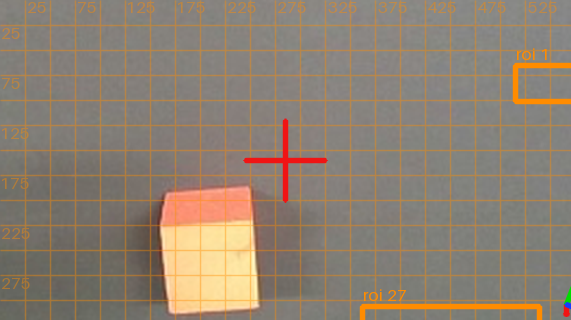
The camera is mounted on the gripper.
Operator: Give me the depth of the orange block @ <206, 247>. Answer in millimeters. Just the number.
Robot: 549
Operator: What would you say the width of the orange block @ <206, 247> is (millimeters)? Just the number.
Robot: 64
